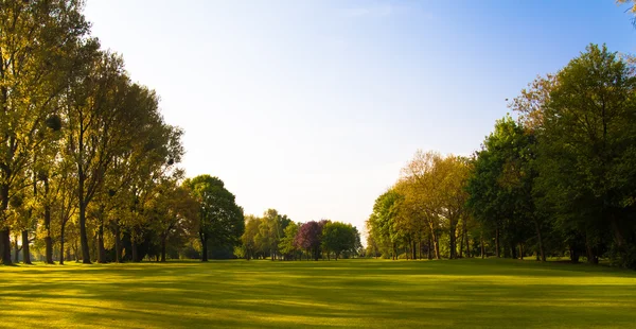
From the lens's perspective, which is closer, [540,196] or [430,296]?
[430,296]

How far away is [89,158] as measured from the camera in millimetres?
57562

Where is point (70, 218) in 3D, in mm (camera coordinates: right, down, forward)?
(-34206, 7398, 69750)

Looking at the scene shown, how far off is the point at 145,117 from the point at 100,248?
23225mm

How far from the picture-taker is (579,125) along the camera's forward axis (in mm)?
53125

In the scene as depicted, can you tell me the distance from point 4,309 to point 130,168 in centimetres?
4794

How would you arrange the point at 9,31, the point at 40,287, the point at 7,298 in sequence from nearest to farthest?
the point at 7,298 < the point at 40,287 < the point at 9,31

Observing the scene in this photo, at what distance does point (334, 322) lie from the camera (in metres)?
15.3

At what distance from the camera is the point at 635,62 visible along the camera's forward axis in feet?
155

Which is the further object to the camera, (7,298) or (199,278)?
(199,278)

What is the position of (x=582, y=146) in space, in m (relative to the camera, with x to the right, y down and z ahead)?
(27.43, -1.81, 52.34)

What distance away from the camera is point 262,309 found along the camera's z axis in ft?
59.9

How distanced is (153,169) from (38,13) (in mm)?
27541

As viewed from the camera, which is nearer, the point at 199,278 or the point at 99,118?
the point at 199,278

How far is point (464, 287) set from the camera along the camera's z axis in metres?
28.0

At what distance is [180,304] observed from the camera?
19.3m

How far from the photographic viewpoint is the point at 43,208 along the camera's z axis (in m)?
59.4

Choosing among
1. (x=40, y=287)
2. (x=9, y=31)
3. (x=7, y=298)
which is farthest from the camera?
(x=9, y=31)

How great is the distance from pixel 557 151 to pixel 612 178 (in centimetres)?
703

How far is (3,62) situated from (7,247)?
19.0 meters

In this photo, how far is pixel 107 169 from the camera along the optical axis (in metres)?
61.8

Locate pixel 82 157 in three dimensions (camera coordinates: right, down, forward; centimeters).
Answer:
(-2583, -75, 5528)

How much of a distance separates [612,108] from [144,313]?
51.7m
